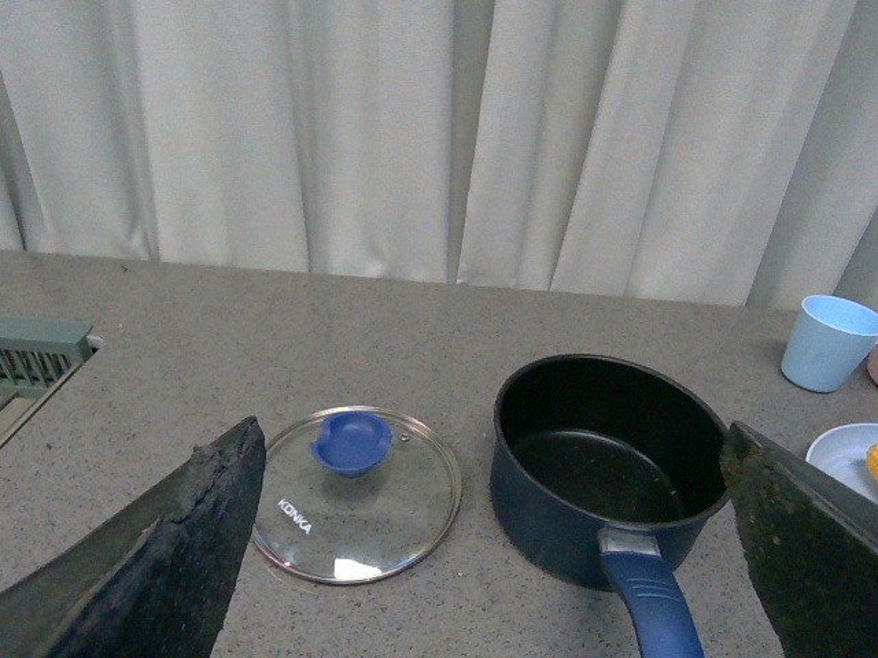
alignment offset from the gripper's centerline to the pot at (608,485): right 129 millimeters and down 261 millimeters
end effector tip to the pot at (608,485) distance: 382 millimeters
